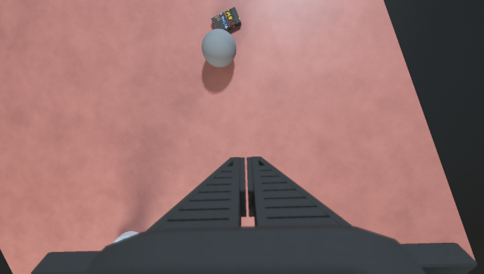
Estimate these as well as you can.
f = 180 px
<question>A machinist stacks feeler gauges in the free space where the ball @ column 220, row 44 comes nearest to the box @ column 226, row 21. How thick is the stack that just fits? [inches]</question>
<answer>0.5</answer>
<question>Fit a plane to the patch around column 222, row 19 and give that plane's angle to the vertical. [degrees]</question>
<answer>90</answer>
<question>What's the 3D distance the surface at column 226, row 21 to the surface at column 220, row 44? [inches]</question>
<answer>3.4</answer>
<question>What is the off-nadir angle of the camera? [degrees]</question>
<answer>8</answer>
